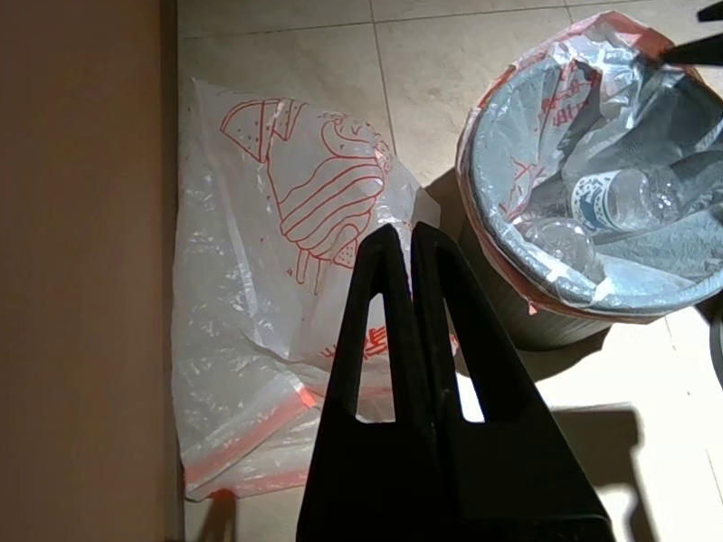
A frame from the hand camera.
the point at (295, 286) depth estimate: 63.3 cm
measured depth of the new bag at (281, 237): 64.5 cm
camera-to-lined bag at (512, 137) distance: 53.2 cm
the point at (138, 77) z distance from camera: 62.4 cm
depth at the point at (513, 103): 53.0 cm
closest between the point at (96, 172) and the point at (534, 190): The point at (96, 172)
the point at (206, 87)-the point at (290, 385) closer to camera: The point at (290, 385)
